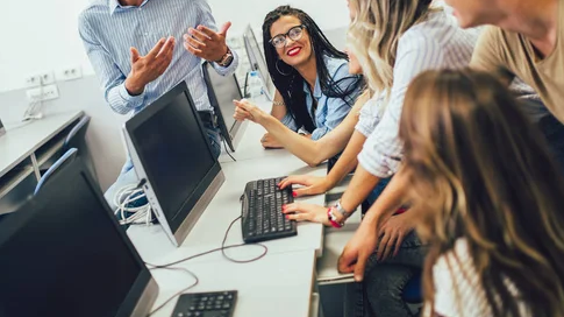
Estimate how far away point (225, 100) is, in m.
2.123
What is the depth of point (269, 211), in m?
1.638
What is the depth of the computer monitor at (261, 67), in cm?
258.4
